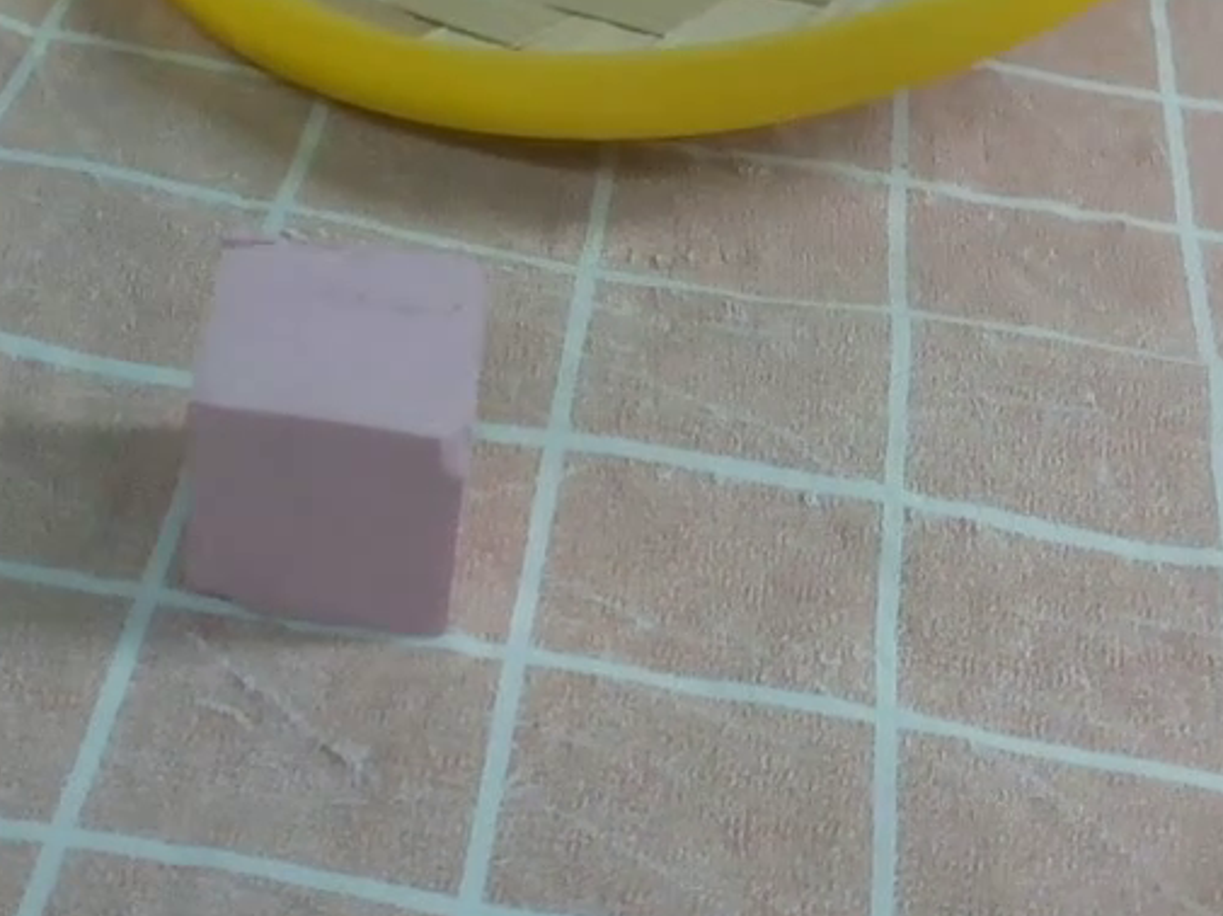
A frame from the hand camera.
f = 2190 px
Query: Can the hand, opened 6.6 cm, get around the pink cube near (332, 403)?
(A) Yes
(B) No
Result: A
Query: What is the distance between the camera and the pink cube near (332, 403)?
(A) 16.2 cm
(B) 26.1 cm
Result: B
